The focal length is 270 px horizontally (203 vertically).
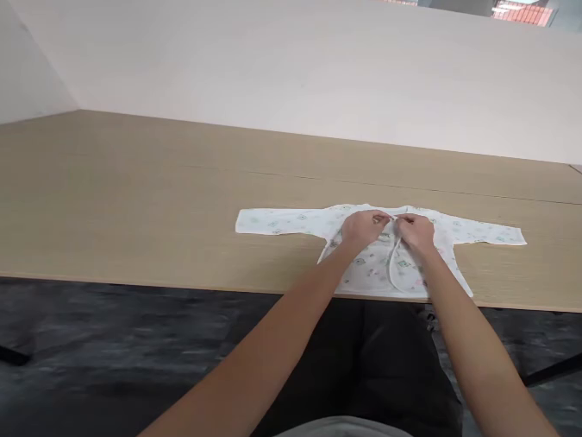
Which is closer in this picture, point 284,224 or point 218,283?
point 218,283

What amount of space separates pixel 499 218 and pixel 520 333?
3.155 ft

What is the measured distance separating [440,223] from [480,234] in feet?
0.286

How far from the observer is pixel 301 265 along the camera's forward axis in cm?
45.3

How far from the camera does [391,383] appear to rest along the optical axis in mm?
452

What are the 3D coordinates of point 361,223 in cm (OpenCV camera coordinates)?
(11.8, 1.2, 46.5)

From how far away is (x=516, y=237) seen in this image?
0.447 metres

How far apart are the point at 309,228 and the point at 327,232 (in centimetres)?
3.6

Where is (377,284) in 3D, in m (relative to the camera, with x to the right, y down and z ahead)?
(0.127, 0.132, 0.396)

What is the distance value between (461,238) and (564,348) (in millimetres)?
1159

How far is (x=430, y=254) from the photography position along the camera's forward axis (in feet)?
1.260

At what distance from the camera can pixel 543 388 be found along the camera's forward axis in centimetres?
79.4

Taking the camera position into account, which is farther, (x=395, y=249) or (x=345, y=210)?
(x=345, y=210)

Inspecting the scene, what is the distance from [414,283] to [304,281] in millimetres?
176

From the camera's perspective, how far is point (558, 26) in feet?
7.455

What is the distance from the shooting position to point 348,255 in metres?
0.409

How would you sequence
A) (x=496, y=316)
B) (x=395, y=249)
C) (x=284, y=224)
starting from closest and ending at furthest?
1. (x=395, y=249)
2. (x=284, y=224)
3. (x=496, y=316)

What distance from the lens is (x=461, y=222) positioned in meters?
0.505

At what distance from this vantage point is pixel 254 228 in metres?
0.543

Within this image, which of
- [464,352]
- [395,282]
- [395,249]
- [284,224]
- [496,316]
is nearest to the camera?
[464,352]

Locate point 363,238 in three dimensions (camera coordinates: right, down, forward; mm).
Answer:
(117, 46, 446)

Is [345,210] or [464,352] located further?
[345,210]

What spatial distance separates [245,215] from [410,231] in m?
0.316
